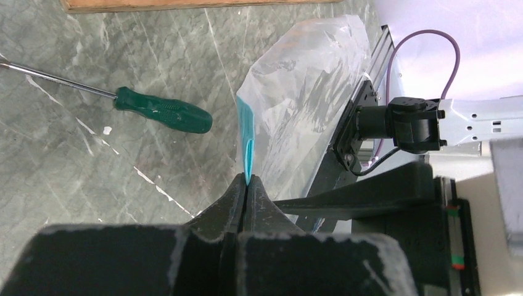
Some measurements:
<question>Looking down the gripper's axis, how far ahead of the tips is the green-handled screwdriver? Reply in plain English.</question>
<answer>The green-handled screwdriver lies ahead of the gripper tips, along the gripper axis, by 9.3 cm.</answer>
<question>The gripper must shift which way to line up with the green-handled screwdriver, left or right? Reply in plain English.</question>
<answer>In this image, the green-handled screwdriver sits on the gripper's left.</answer>
